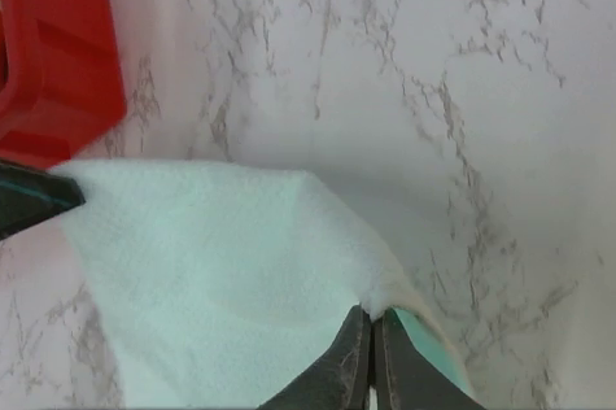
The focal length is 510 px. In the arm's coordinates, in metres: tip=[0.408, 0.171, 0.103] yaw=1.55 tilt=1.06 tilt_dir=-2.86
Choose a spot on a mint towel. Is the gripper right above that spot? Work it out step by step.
Mint towel: at (214, 274)
Spot straight below the gripper: (470, 316)
Gap right in the image: about -0.117 m
Gap up in the image: about 0.021 m
Image right, in the arm's axes = (cos(yaw), sin(yaw)) = (cos(1.55), sin(1.55)) = (0.021, 1.000)
Image up, in the arm's axes = (-sin(yaw), cos(yaw)) = (-1.000, 0.021)
Move = gap right * image right + gap up * image up = -0.117 * (0.021, 1.000) + 0.021 * (-1.000, 0.021) = (-0.023, -0.117) m
New position = tip + move = (0.408, 0.171) + (-0.023, -0.117) = (0.385, 0.054) m
Distance to move = sqrt((-0.023)^2 + (-0.117)^2) = 0.119 m
Lined up (within 0.02 m)? 0.119 >= 0.02, so no
